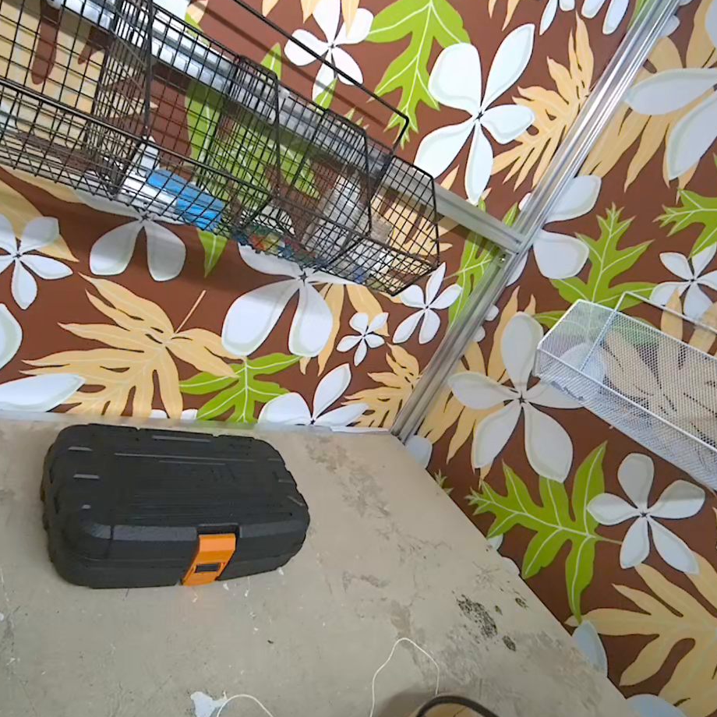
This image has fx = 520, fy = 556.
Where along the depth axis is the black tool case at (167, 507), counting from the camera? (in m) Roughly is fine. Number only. 0.44
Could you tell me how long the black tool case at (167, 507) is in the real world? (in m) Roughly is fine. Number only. 0.23
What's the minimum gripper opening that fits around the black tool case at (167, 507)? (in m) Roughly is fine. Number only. 0.14
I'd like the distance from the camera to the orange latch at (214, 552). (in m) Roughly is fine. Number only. 0.45
